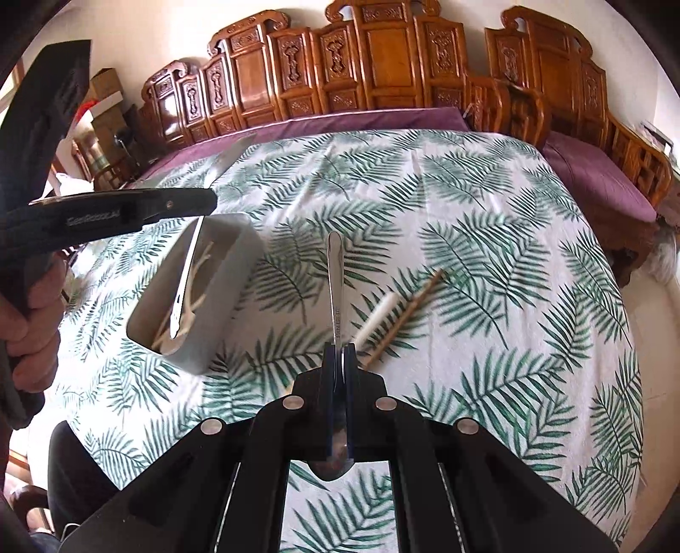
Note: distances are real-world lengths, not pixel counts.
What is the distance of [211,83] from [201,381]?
1603mm

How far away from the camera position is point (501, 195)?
0.34m

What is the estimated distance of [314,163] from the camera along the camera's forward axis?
1.587 ft

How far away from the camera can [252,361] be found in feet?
0.83

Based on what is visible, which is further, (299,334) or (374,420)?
(299,334)

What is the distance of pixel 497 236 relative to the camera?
0.955ft

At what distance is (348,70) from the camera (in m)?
0.89

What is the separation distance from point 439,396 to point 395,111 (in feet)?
3.71

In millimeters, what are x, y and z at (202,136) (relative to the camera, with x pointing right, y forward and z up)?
(-848, 1270, 937)

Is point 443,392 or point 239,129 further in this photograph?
point 239,129

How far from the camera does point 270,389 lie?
0.761ft

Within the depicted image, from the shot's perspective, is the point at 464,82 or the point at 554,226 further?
the point at 464,82

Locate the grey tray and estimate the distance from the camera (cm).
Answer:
(225, 306), 27.9 cm

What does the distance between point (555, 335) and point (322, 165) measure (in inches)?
18.47

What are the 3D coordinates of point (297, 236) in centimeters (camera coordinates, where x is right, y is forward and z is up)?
(-5.6, 35.3, 7.0)

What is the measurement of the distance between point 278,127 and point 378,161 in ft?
2.80

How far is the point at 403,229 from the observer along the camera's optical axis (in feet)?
1.07

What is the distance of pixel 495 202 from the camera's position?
0.33 meters

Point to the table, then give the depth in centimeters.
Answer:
(489, 204), 33.1 centimeters
